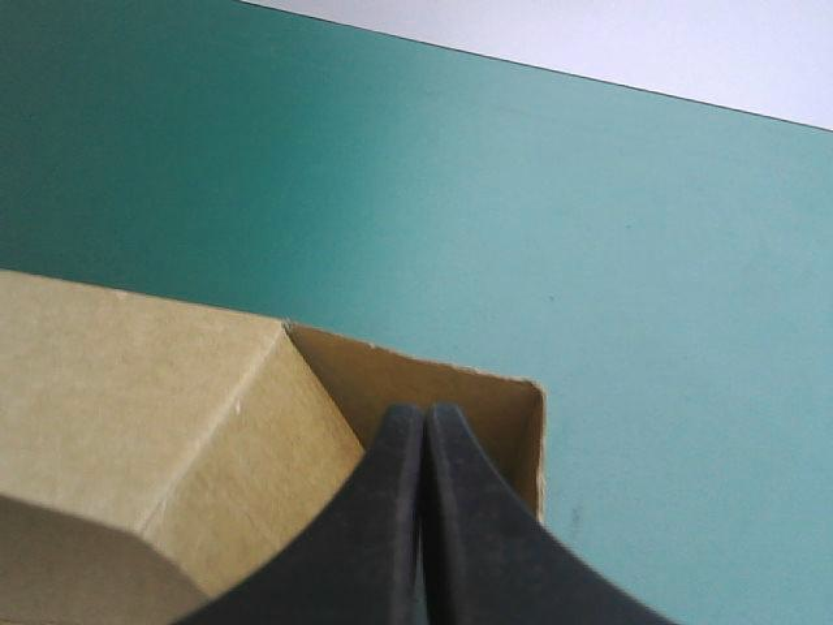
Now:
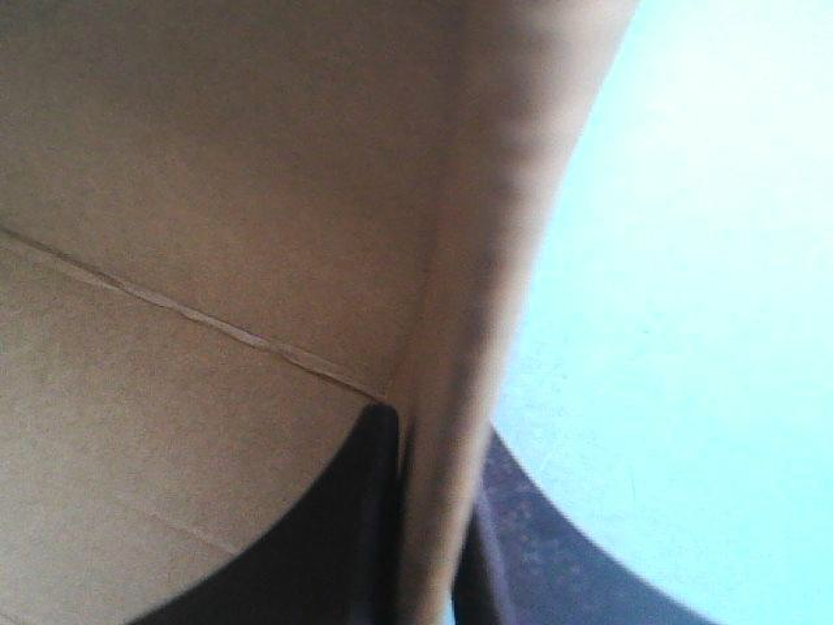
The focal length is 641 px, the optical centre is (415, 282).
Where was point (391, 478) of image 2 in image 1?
on the gripper
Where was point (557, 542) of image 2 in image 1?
on the gripper
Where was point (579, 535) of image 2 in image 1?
on the gripper
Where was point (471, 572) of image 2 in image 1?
on the gripper
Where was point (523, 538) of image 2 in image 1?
on the gripper
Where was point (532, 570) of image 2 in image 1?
on the gripper
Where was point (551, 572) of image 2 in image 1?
on the gripper
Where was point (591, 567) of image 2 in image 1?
on the gripper
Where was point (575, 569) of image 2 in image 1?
on the gripper
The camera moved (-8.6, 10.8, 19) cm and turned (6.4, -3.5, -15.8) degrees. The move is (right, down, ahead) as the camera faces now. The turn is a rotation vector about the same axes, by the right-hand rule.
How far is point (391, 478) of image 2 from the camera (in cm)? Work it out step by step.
Match in image 1: it moves with the camera, so can't triangulate
Estimated depth ~ 9.8 cm
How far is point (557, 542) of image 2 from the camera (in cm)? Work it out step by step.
Match in image 1: it moves with the camera, so can't triangulate
Estimated depth ~ 7.6 cm
